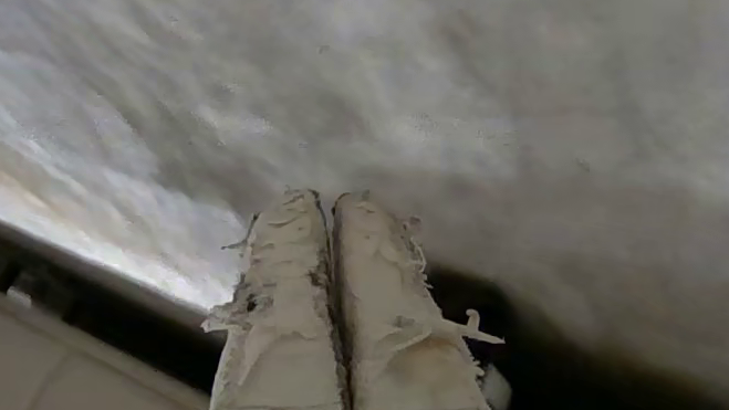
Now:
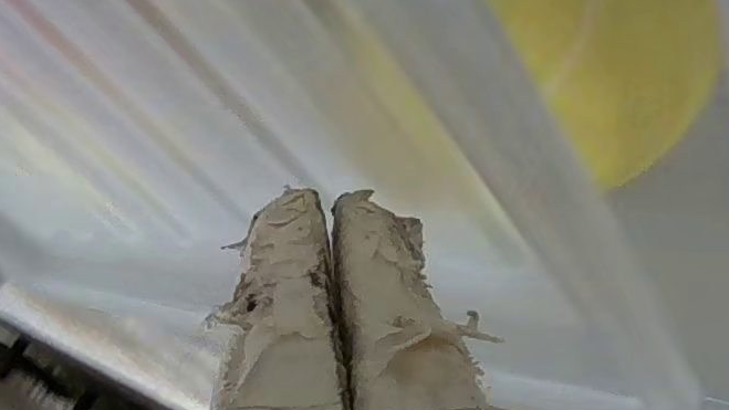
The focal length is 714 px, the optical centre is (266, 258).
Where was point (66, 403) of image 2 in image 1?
out of view
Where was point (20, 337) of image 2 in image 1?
out of view
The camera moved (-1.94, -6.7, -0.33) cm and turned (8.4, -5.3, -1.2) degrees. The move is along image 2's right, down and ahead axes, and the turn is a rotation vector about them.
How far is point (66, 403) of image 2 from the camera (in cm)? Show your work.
In image 1: out of view, so can't triangulate
Depth by eye: about 172.4 cm
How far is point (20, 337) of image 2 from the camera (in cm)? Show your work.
In image 1: out of view, so can't triangulate
Depth by eye: about 148.2 cm
